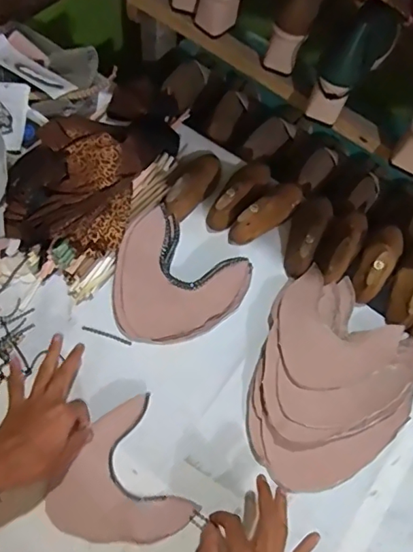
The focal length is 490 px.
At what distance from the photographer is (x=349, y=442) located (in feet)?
1.96

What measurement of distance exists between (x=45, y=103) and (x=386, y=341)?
595mm

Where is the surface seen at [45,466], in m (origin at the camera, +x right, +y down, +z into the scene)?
(-0.170, 0.200, 0.496)

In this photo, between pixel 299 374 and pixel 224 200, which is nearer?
pixel 299 374

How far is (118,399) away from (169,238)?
0.24 metres

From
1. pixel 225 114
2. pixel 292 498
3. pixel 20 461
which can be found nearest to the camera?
pixel 20 461

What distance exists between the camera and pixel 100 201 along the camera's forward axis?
67.3 cm

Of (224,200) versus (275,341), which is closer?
(275,341)

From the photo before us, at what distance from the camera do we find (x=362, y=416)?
0.61 m

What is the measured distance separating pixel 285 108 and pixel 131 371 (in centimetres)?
67.4

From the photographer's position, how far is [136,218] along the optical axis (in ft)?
2.25

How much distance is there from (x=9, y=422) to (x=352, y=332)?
0.46 metres

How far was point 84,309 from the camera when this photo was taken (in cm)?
67.4

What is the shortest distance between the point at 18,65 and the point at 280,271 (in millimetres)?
515

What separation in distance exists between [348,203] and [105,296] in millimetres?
413

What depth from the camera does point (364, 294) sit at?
0.69 m

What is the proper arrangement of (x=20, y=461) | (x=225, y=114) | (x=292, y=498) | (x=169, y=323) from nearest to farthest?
1. (x=20, y=461)
2. (x=292, y=498)
3. (x=169, y=323)
4. (x=225, y=114)

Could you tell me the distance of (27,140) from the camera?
2.384 ft

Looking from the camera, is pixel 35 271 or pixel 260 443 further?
pixel 35 271

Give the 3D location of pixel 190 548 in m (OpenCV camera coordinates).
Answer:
(-0.019, 0.321, 0.560)

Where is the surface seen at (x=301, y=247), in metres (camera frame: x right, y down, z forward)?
(0.131, -0.038, 0.692)

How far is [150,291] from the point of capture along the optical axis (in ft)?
2.20

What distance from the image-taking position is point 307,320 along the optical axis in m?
0.66
